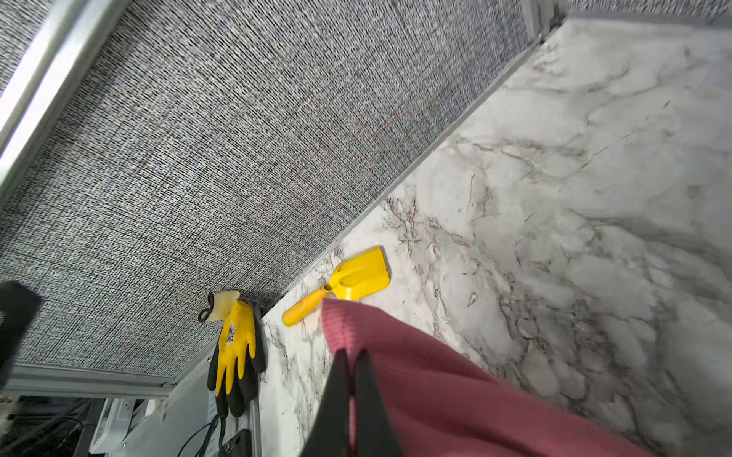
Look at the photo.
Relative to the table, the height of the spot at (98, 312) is 20.8 cm.
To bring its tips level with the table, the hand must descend 21.5 cm.
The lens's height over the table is 29.9 cm.
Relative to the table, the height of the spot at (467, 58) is 2.2 cm.
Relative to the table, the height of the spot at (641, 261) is 0.0 cm.
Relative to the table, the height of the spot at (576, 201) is 0.0 cm.
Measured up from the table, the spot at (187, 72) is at 29.4 cm.
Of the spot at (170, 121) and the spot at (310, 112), the spot at (170, 121) is higher.
